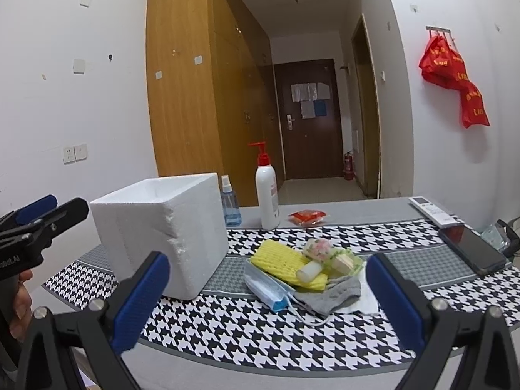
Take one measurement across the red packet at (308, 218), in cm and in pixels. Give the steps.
Physical size ~ 8.9 cm
Endpoints: (288, 218), (324, 218)
Apparent size = 324 - 288 = 36 px
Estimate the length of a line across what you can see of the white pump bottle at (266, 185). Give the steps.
Physical size ~ 20.0 cm
Endpoints: (261, 142), (272, 229)
Apparent size = sqrt((272 - 261)**2 + (229 - 142)**2) = 88 px
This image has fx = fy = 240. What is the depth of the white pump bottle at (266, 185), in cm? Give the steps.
Depth = focal length * physical size / apparent size = 240 * 20.0 / 88 = 54.5 cm
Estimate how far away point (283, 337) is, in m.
0.237
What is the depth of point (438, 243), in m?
0.359
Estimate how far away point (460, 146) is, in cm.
112.5
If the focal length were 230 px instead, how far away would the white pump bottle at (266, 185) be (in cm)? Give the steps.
Depth = focal length * physical size / apparent size = 230 * 20.0 / 88 = 52.3 cm
